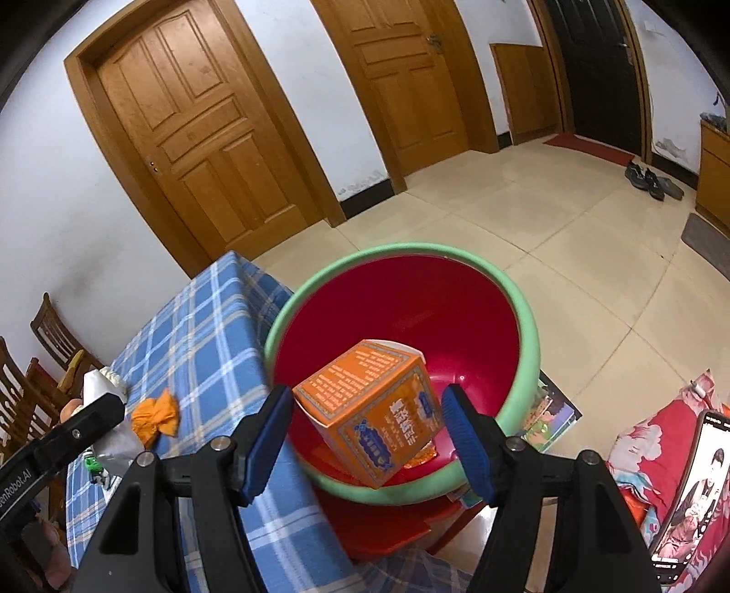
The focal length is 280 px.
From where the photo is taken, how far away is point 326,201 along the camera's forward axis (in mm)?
1500

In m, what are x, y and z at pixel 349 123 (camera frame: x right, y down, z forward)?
(-0.090, -1.065, 1.267)

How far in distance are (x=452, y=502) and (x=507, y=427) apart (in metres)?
0.277

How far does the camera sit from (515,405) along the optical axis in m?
0.142

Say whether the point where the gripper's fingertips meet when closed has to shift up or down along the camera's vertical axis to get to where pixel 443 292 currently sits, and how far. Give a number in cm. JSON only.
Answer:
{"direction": "up", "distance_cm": 6.4}

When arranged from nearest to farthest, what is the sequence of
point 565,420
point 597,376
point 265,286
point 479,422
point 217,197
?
point 479,422 < point 565,420 < point 265,286 < point 597,376 < point 217,197

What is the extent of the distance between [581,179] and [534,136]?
3.092ft

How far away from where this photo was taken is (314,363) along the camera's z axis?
0.321m

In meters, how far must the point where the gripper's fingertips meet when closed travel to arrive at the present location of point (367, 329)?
0.228

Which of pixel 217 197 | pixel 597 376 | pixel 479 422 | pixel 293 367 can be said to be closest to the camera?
pixel 479 422

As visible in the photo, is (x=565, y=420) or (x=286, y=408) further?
(x=565, y=420)

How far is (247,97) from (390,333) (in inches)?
64.23

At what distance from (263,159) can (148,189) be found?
711 millimetres

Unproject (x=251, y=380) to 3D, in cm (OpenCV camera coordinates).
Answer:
(-9.2, 5.1, 20.8)

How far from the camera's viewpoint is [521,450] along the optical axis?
0.222 feet

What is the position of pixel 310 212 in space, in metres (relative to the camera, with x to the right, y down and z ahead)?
(-0.358, -0.678, 1.695)

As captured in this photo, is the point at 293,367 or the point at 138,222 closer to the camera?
the point at 293,367

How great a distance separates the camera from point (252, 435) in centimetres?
7.9

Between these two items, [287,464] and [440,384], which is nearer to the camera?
[287,464]

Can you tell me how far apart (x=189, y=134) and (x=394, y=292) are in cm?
165.9

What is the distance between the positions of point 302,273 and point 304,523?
1352mm

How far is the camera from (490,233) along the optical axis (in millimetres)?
1088

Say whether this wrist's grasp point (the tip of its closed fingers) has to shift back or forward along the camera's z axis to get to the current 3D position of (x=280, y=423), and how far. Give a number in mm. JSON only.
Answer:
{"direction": "back", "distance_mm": 32}

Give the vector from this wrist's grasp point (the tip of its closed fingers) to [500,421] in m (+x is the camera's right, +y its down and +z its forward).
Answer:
(0.076, 0.023, 0.011)

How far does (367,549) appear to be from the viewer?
0.158m

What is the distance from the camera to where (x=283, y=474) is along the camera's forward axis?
0.147 meters

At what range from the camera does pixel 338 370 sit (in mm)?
120
